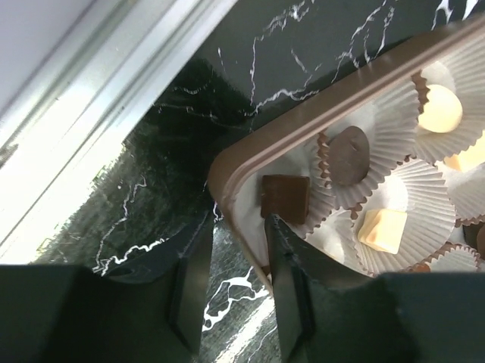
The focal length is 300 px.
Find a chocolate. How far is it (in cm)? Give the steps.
Pixel: (349, 154)
Edge pixels: (348, 127), (348, 185)
Size in pixels = 185 - 127 = 58 px
True size ≈ 3.3 cm
Distance from the camera = focal length × true size / size in pixels = 300 × 3.3 / 58 = 17.1 cm
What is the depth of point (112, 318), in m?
0.046
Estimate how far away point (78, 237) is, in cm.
16.6
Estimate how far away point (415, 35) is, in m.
0.190
